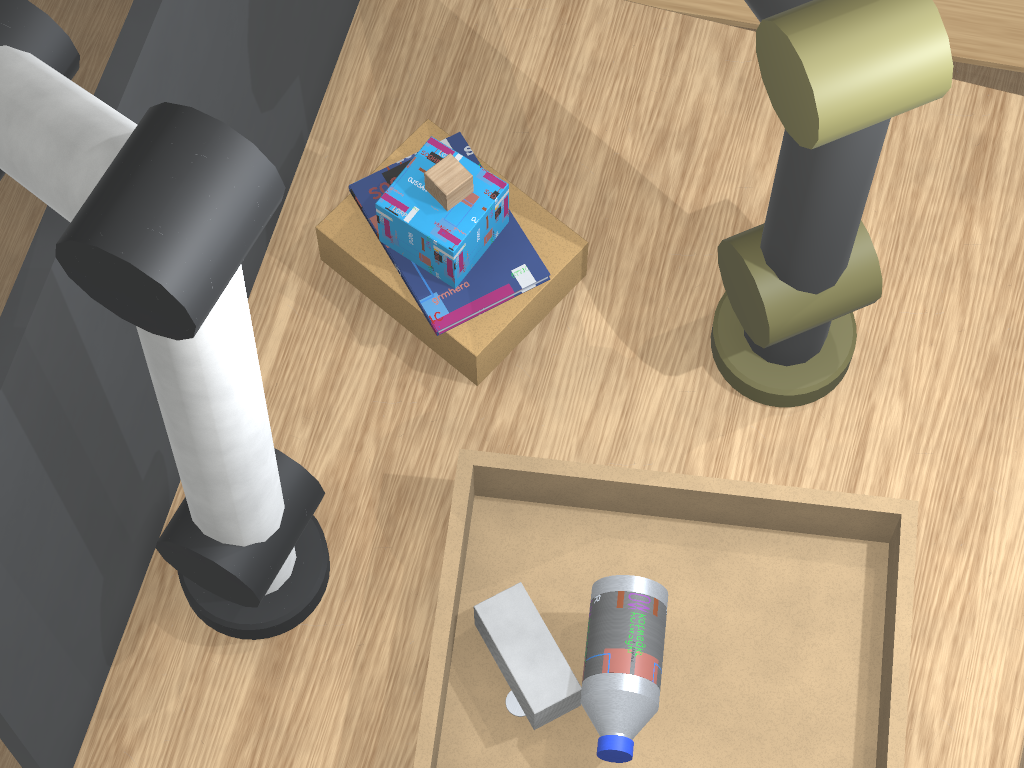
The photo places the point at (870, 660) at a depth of 2.0 m.
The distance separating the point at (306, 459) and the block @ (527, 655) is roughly 0.3 m.
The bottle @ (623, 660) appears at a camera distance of 1.9 m.
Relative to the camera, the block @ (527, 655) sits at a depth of 1.9 m.
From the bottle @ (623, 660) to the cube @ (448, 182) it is 0.4 m.
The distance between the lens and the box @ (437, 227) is 2.0 m.
